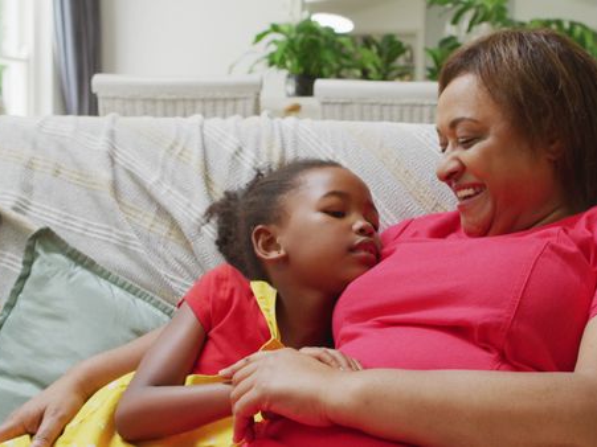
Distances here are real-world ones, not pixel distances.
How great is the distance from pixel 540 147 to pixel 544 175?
0.14 ft

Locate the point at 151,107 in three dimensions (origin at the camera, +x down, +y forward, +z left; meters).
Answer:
(-0.41, 2.83, 0.52)

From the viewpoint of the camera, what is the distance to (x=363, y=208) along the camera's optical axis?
1.32 metres

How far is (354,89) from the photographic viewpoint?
2517 millimetres

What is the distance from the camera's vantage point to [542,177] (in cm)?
111

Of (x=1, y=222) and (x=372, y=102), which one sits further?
(x=372, y=102)

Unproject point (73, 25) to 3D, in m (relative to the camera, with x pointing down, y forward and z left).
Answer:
(-1.31, 5.29, 1.49)

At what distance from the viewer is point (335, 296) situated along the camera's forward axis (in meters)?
1.26

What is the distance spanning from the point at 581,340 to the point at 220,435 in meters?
0.51

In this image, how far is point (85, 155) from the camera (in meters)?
1.69

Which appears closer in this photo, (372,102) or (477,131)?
(477,131)

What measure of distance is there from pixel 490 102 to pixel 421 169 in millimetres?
504

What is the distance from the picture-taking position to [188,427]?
1.10 metres

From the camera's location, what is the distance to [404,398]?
2.88ft

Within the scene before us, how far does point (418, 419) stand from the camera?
0.87m

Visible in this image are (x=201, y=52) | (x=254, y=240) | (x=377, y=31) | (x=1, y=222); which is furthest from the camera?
(x=201, y=52)

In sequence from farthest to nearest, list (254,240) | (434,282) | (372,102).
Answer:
1. (372,102)
2. (254,240)
3. (434,282)

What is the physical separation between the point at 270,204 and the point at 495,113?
420 millimetres

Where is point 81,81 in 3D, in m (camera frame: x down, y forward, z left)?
(-0.97, 5.42, 1.47)

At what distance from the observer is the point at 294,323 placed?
1.27 meters

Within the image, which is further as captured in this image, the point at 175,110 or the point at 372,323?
the point at 175,110

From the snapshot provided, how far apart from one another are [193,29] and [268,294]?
459cm

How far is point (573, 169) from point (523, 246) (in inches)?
7.3
